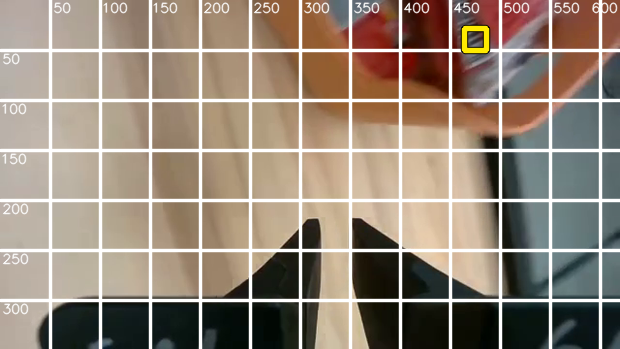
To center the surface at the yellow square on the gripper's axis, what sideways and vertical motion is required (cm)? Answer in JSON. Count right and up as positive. {"right_cm": 8.0, "up_cm": 6.6}
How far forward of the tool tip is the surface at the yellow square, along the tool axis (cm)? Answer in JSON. {"answer_cm": 8.8}
